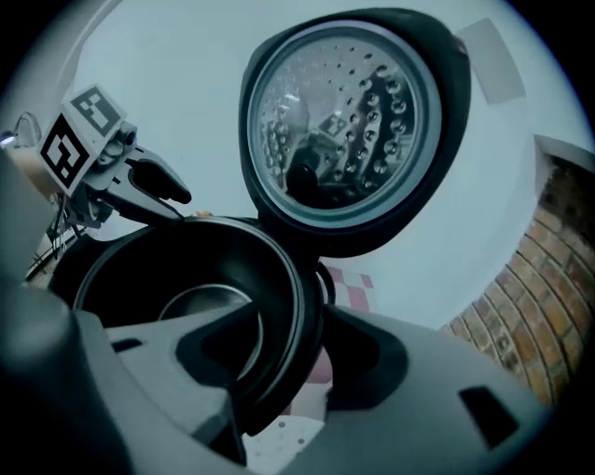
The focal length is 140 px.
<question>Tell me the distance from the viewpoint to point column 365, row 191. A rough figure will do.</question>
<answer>12 cm</answer>
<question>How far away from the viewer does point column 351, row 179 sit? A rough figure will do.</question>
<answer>12 cm</answer>
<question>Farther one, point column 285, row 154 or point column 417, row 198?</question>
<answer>point column 285, row 154</answer>
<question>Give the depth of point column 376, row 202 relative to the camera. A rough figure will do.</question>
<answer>11 cm</answer>
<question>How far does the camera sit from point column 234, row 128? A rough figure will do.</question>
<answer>27 cm</answer>
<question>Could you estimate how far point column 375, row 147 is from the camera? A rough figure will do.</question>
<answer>10 cm</answer>
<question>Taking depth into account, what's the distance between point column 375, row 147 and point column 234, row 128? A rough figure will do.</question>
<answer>34 cm</answer>
